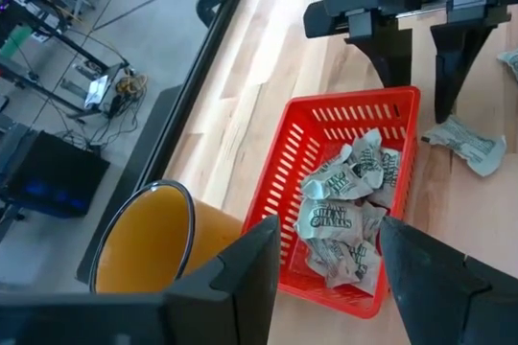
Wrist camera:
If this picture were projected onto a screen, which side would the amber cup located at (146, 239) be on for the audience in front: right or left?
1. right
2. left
2
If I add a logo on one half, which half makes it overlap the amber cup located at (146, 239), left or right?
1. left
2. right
1
